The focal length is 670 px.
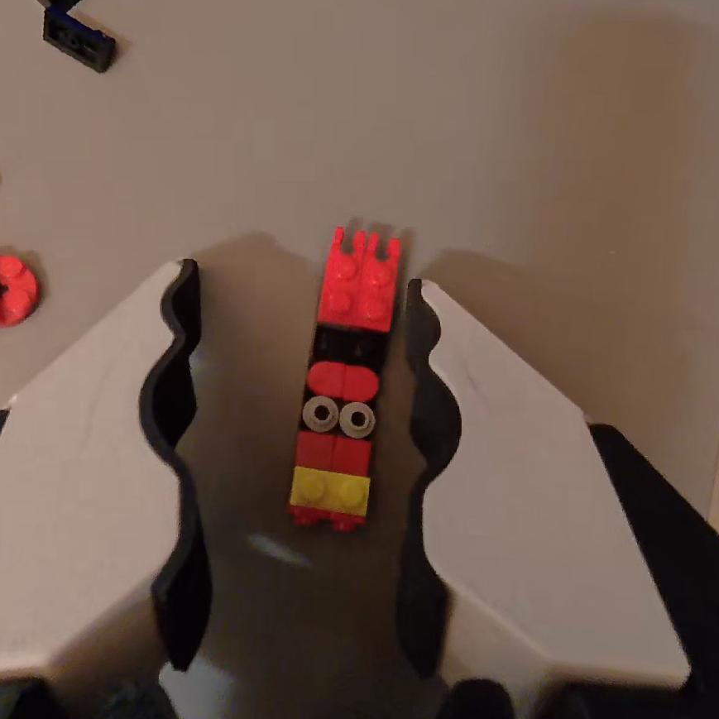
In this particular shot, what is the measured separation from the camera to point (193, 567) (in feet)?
0.235

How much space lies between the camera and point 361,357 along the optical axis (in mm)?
151

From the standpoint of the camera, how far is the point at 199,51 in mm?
164

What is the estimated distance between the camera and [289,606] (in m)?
0.143

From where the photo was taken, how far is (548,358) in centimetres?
16.7

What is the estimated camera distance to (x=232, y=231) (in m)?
0.156

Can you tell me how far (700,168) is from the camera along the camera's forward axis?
18.7cm

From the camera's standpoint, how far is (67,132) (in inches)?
6.01

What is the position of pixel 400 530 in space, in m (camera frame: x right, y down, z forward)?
(0.008, 0.038, 0.151)

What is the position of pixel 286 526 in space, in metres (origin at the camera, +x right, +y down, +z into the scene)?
(-0.016, 0.036, 0.146)

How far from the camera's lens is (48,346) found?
0.142m
